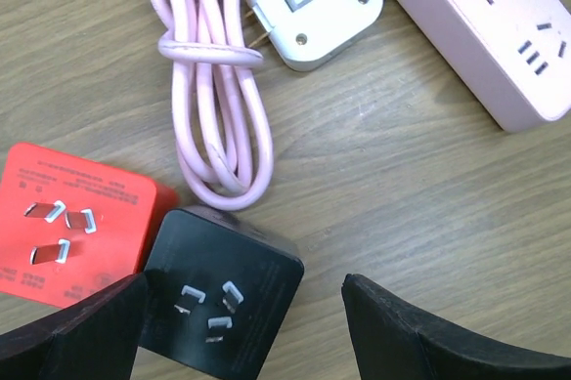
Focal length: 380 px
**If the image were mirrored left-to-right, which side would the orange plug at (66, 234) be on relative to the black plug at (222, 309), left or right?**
right

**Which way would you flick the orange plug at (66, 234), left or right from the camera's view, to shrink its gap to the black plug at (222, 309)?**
right

